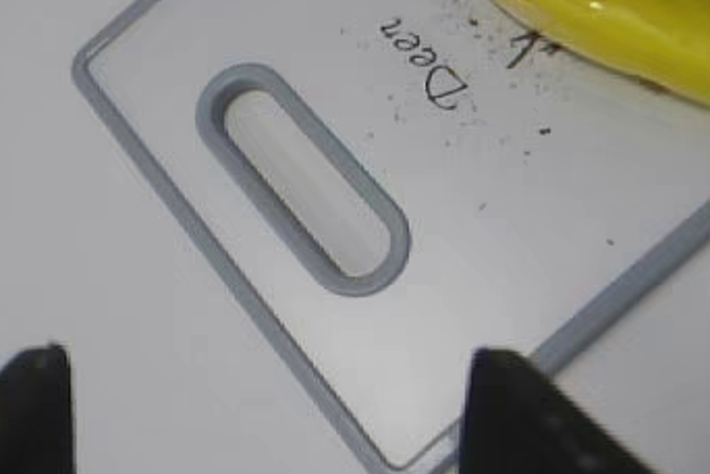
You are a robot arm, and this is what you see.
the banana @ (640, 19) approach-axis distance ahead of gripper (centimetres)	23.0
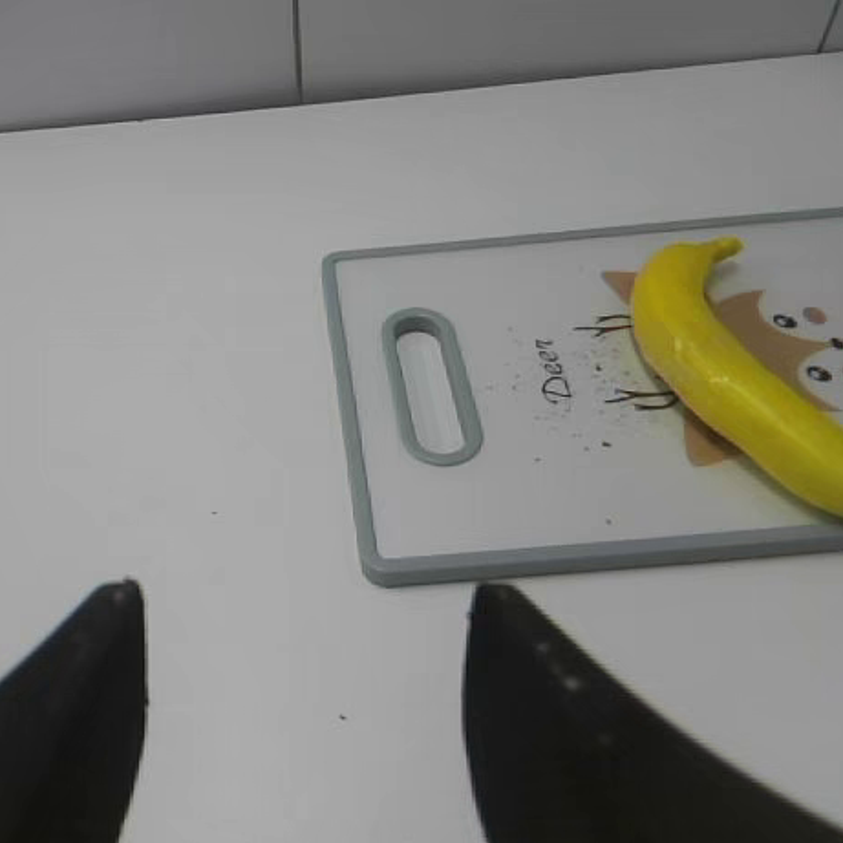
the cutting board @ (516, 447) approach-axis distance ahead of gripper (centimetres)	30.4
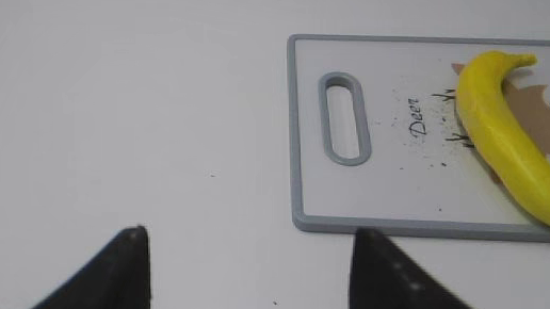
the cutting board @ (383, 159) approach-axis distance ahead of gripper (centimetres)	30.0
